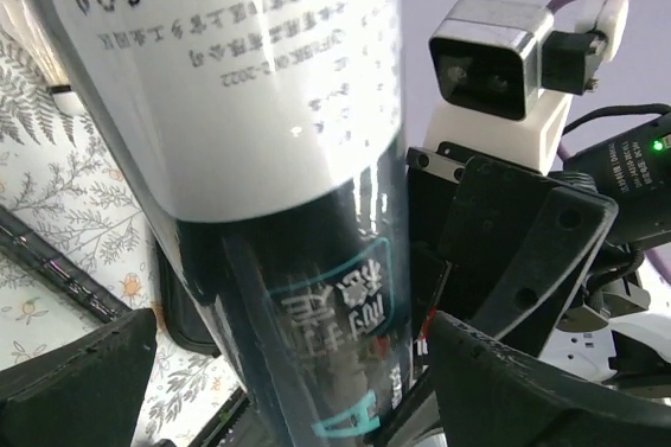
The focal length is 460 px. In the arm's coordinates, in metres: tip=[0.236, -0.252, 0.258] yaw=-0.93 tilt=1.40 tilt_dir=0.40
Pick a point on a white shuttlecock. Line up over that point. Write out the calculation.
White shuttlecock: pixel (19, 24)
Where the gripper would land: (287, 320)
Gap right in the image: about -0.031 m
Gap up in the image: about 0.269 m
Image right, in the arm's axes = (cos(yaw), sin(yaw)) = (cos(-0.93), sin(-0.93)) = (0.598, -0.802)
Image up, in the arm's axes = (-sin(yaw), cos(yaw)) = (0.802, 0.598)
Move = gap right * image right + gap up * image up = -0.031 * (0.598, -0.802) + 0.269 * (0.802, 0.598) = (0.197, 0.186) m
Goal = tip + move = (0.236, -0.252) + (0.197, 0.186) = (0.433, -0.066) m
Distance to move = sqrt(0.197^2 + 0.186^2) = 0.271 m
Lined up before moving (within 0.02 m)? 0.271 >= 0.02, so no
